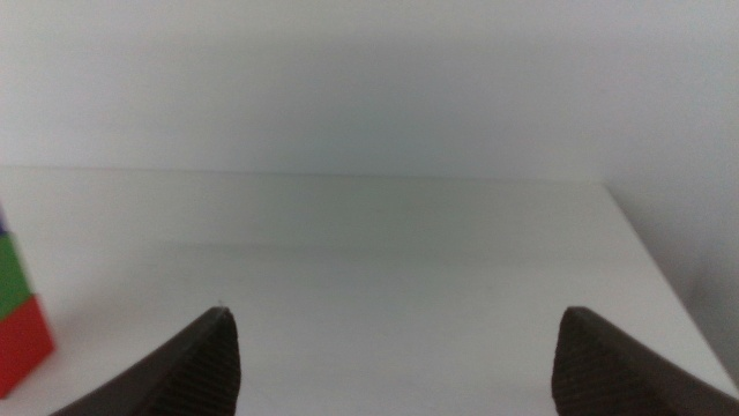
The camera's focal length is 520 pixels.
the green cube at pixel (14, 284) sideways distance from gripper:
Left 10 inches
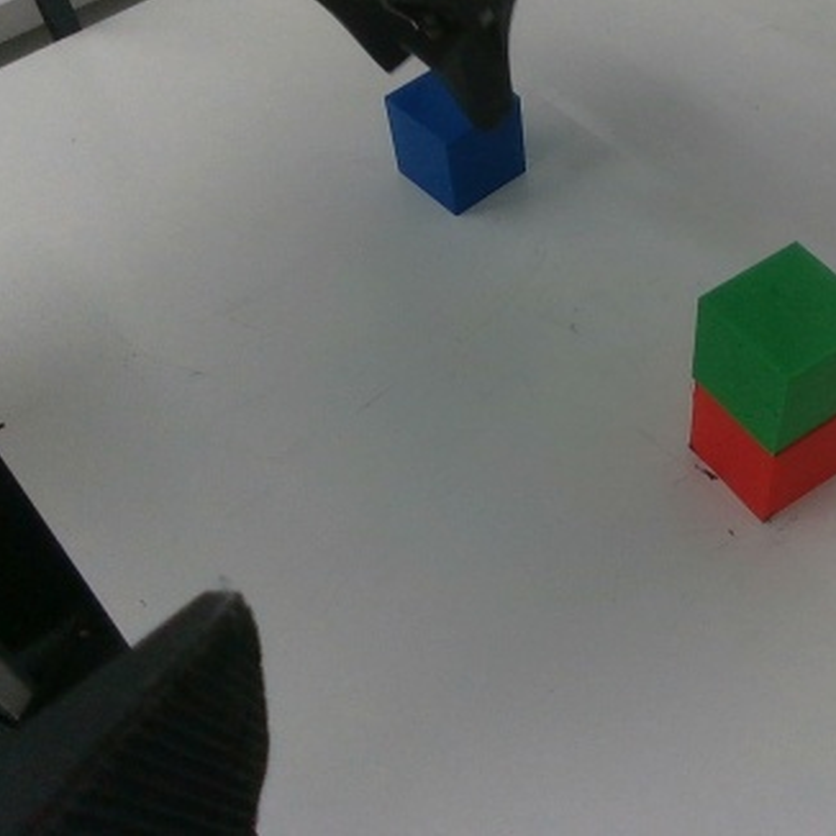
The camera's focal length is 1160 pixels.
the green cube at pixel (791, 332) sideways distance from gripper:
Right 3 inches
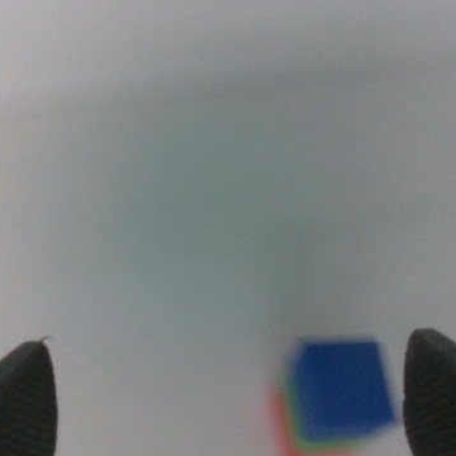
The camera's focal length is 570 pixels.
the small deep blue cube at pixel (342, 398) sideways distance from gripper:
Right 3 inches
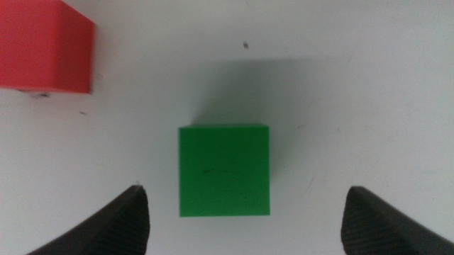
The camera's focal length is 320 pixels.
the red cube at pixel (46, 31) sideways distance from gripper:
Left 4 inches
